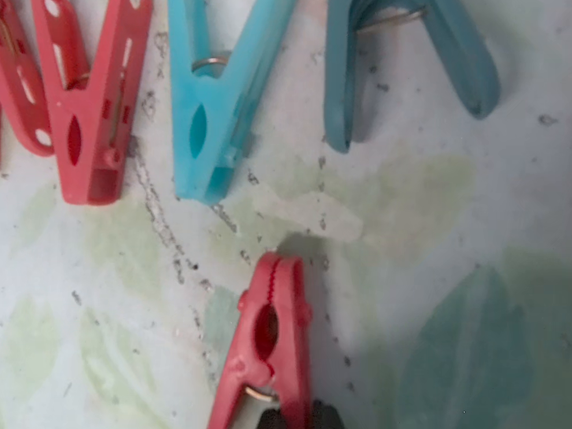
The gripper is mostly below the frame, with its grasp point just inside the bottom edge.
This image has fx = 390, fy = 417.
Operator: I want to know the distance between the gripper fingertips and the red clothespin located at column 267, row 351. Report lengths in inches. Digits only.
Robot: 0.7
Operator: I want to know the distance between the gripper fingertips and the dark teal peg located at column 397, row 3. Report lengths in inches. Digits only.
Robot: 3.7
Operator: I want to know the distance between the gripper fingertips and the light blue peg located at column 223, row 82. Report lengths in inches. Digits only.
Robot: 3.0
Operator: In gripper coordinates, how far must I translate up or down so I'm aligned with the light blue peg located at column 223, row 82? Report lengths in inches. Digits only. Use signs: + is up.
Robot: 2.8
